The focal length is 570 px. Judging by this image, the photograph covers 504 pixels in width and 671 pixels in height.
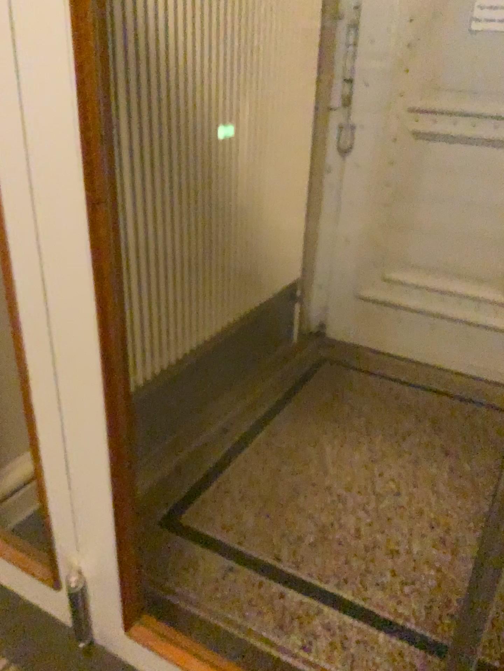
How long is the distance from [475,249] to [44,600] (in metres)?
2.37

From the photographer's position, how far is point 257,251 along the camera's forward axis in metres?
2.52

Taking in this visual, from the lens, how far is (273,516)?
6.47ft

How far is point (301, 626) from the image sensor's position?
1586 mm

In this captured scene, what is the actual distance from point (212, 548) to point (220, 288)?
99 centimetres

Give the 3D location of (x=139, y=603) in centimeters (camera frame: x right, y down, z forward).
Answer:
(-30, 74, 153)

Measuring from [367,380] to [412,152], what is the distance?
1139 mm

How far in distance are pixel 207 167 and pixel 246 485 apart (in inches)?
45.7

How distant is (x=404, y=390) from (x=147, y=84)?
73.9 inches

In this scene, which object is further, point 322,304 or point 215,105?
point 322,304

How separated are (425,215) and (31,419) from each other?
2.31 m

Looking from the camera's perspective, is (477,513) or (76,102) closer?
(76,102)

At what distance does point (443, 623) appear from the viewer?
5.32 feet

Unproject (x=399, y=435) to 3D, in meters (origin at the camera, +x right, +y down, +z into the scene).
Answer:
(0.64, 0.46, 2.44)

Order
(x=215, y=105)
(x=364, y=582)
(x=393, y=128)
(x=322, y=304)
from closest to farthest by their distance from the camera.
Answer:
(x=364, y=582) → (x=215, y=105) → (x=393, y=128) → (x=322, y=304)

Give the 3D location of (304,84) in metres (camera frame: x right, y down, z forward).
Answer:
(0.24, -1.09, 2.53)

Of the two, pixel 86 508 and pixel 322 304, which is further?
pixel 322 304

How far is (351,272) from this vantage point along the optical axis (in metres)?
3.09

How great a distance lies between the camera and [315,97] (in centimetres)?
265

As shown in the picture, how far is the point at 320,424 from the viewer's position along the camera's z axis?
2500 millimetres

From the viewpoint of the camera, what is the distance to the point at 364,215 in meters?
2.97

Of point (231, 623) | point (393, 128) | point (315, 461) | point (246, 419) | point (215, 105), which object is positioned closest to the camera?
point (231, 623)

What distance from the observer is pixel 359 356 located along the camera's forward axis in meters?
3.05
